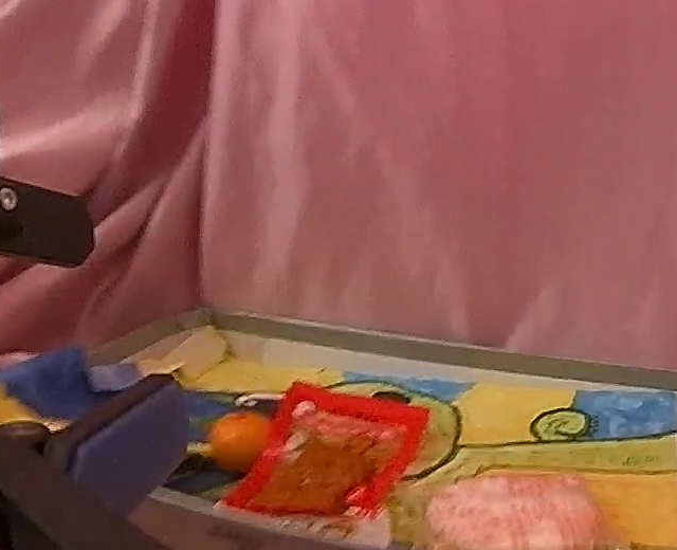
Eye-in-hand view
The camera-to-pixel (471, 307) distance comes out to 50.3 cm.
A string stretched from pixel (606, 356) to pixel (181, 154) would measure 32.0 cm.
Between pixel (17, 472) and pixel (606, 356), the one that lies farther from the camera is pixel (606, 356).
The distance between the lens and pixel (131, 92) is 53.9 cm.
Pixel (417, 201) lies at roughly 49.2 cm from the camera.
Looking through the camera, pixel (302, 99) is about 48.9 cm away.
